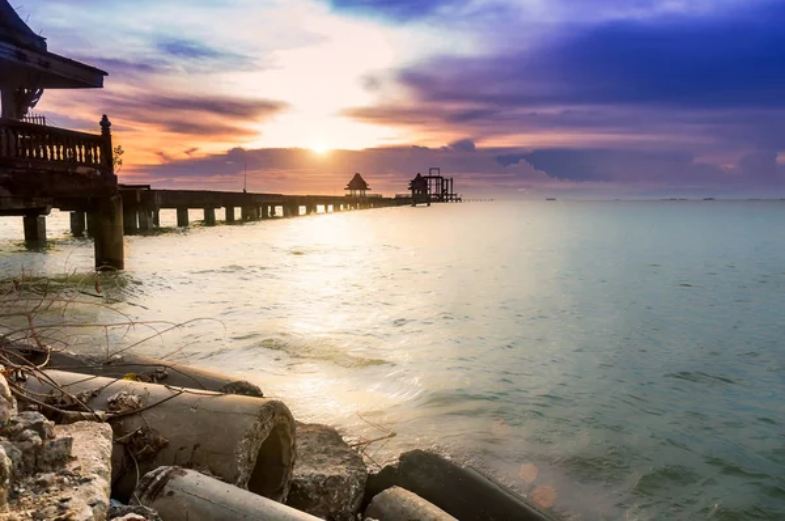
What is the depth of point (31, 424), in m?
2.74
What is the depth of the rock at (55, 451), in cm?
269.7
